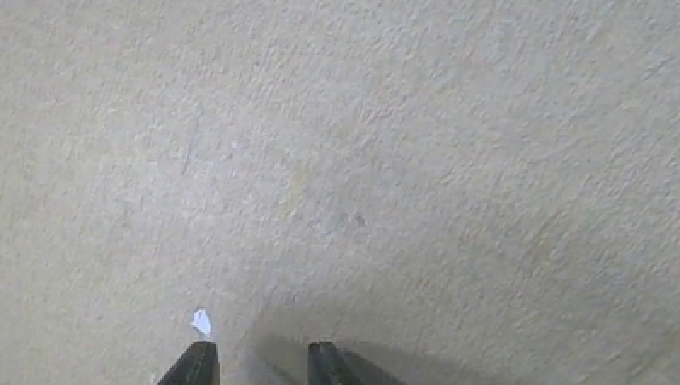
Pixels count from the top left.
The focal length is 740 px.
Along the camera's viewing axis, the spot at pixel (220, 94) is 15.0 centimetres out.
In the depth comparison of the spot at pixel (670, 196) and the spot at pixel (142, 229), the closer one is the spot at pixel (670, 196).
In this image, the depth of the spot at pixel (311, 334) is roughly 15.0 centimetres.
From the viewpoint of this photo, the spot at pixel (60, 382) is 17.8 centimetres away.
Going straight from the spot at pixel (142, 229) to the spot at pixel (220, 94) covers 3.6 centimetres.
